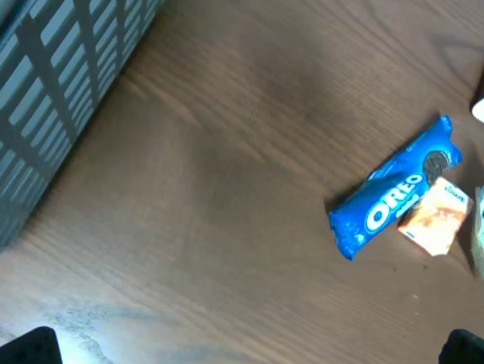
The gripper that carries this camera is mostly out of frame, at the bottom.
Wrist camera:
Q1. On which side, left or right, of the fingers is the blue packet near (399,182)?
A1. right

Q2. By how much should the gripper move forward to bring its tips level with the blue packet near (399,182)? Give it in meters. Round it.
A2. 0.31

